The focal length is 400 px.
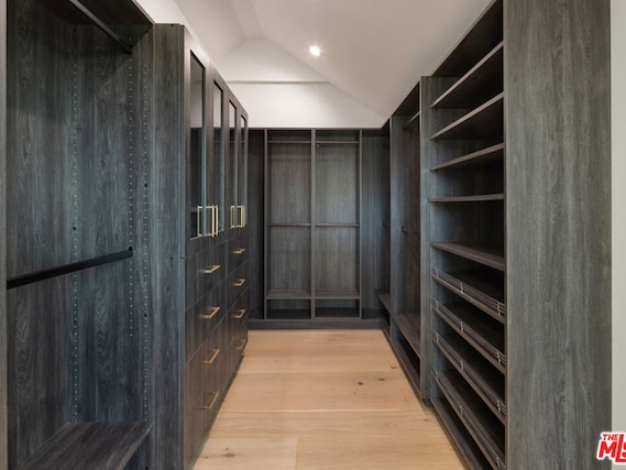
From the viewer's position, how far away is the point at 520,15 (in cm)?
141

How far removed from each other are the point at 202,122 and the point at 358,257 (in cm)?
274

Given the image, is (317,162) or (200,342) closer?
(200,342)

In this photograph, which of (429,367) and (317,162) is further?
(317,162)

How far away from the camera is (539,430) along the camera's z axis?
141cm

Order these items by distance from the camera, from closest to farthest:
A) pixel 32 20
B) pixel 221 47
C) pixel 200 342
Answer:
pixel 32 20, pixel 200 342, pixel 221 47

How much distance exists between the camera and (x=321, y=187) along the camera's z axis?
14.2 ft

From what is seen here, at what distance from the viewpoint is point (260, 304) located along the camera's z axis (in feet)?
14.3

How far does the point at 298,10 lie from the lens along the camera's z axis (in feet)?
9.92

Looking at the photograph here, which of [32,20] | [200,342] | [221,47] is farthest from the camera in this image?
[221,47]

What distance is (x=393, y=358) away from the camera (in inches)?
129

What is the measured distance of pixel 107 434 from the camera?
60.4 inches

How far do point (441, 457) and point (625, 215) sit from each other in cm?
137

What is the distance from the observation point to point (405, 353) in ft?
10.5

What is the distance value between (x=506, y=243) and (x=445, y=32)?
1433 mm

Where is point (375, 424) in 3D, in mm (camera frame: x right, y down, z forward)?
(352, 1069, 2250)

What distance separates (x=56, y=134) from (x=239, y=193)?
5.09 feet

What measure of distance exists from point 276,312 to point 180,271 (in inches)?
106

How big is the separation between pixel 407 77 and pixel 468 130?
3.48 ft

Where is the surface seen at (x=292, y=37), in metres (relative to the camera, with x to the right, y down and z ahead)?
(-0.20, -1.84, 3.69)

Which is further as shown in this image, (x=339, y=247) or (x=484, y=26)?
(x=339, y=247)

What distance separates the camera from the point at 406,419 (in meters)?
2.31

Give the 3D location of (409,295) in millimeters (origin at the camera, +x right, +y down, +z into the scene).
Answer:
(829, 520, 3433)
